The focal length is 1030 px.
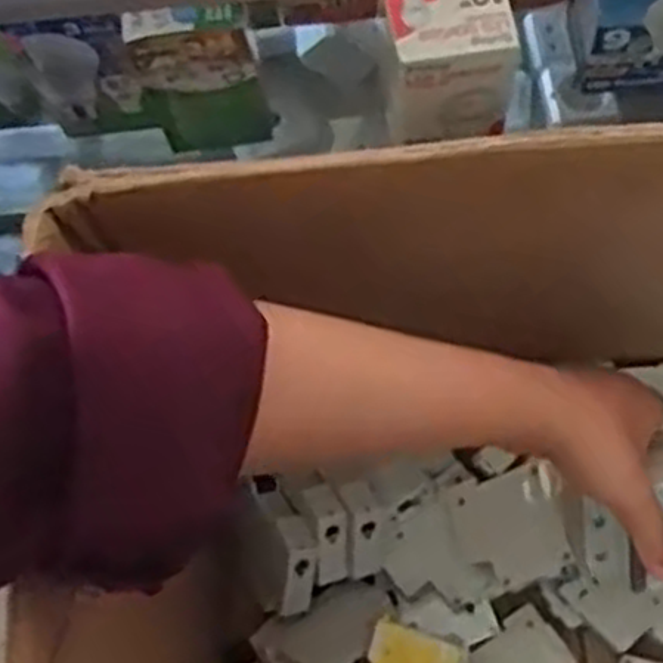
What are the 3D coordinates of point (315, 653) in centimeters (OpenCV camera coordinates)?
(-0.7, 18.0, 59.9)

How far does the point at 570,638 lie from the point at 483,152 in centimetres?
35.0

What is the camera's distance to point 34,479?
32.6cm

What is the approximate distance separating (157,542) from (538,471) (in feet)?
0.99

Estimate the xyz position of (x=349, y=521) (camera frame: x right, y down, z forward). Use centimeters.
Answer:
(1.1, 10.4, 58.1)

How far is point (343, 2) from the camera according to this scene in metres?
0.64

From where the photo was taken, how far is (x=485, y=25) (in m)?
0.49

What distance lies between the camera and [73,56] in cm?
56.0

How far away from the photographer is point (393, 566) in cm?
61.0

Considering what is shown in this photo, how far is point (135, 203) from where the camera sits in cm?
39.1

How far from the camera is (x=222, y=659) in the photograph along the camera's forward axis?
635 millimetres

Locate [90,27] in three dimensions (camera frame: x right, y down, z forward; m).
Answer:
(-0.121, -0.156, 0.532)

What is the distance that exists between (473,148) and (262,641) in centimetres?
35.3

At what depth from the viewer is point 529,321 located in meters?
0.59

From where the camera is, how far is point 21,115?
24.70 inches
